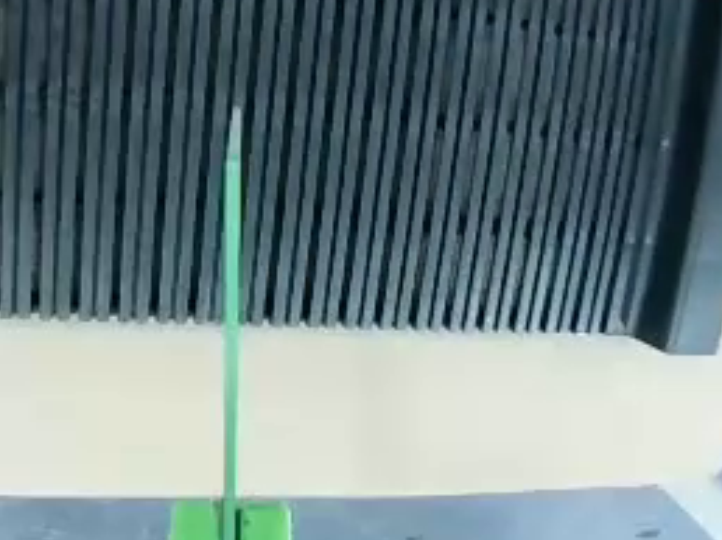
Distance of point (633, 325) from the lens?
~0.459 metres
Point (706, 300) is how far from the camera?
~0.441 metres
Where along the depth axis is point (544, 353), counting from the camera?
~0.477 metres
How far is the slotted rack located at (186, 99) from where the picture was taken?
~0.371 metres
Measure the straight-line distance from the slotted rack located at (186, 99) to point (180, 278).
~0.072 metres
Estimate depth: point (365, 9).
~0.380 metres
